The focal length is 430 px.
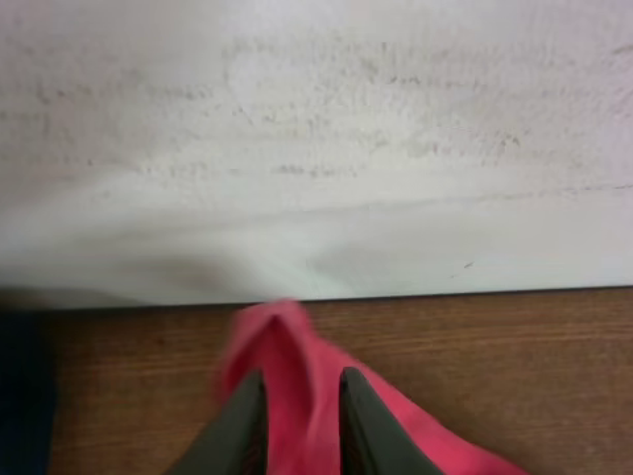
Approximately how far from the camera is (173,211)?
13.2 centimetres

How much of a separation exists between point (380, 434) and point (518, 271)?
0.508ft

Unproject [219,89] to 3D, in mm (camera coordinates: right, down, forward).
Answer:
(-21, -32, 91)

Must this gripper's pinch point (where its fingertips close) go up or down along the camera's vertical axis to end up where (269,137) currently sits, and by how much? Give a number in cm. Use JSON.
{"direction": "up", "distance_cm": 5.8}

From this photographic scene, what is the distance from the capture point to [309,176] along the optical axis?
121 millimetres

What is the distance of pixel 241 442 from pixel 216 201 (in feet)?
0.26

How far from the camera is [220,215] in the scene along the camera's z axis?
13.6 centimetres

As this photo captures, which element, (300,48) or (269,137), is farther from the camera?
(269,137)

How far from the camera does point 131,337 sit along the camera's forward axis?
0.647 ft

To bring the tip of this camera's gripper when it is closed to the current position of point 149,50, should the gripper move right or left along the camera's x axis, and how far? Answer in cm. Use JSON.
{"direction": "left", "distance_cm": 2.9}

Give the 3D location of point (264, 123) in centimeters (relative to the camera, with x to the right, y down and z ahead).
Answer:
(-1.2, -2.7, 10.1)

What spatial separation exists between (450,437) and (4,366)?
0.18m

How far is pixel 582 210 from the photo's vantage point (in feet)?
0.49

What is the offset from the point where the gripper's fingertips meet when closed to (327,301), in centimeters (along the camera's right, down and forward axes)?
(0.8, -0.3, 11.6)

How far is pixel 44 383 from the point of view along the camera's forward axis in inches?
6.65

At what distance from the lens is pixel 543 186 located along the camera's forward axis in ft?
0.44

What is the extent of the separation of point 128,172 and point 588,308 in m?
0.22

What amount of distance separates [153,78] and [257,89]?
21 mm

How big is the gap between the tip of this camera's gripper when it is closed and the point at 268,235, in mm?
66

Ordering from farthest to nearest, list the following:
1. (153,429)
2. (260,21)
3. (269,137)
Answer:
(153,429) > (269,137) > (260,21)

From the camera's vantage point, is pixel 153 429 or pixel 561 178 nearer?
pixel 561 178

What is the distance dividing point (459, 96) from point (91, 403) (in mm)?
188

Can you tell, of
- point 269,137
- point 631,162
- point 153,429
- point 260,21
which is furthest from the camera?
point 153,429

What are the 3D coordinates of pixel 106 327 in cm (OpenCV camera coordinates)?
(-9.9, 4.2, 19.8)

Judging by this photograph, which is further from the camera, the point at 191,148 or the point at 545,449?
the point at 545,449

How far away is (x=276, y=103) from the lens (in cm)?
9.6

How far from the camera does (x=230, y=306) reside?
0.21 metres
